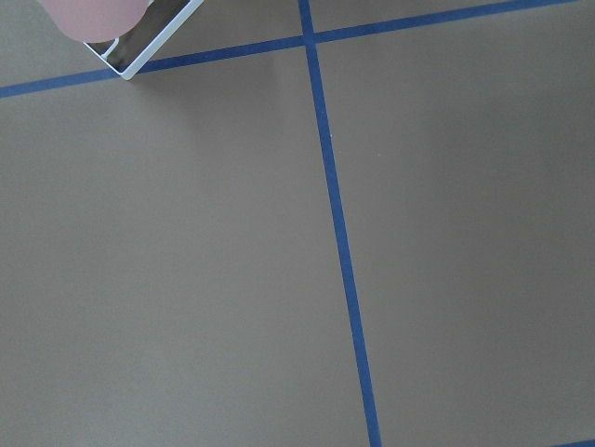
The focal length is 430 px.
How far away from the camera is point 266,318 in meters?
0.386

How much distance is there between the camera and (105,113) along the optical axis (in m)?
0.392

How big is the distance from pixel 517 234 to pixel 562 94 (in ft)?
0.433

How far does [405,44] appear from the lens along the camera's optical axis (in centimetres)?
39.0

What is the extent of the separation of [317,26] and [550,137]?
232 millimetres

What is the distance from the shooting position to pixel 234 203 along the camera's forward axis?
389mm

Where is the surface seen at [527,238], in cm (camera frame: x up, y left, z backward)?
(-1.1, -20.4, -38.4)

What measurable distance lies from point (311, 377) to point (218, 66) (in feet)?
0.956

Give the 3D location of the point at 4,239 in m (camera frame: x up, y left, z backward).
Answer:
(-0.012, 0.267, -0.391)

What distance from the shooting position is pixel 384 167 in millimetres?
388

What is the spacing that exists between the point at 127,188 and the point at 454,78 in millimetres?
310

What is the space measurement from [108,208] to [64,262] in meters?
0.063

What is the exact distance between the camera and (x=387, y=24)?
391mm

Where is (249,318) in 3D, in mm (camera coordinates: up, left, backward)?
(-83, 43, -386)

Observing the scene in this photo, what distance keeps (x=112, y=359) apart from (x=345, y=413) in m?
0.213

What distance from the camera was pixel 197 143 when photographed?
0.391 m

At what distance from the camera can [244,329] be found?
386 millimetres

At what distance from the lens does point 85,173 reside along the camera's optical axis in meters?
0.391
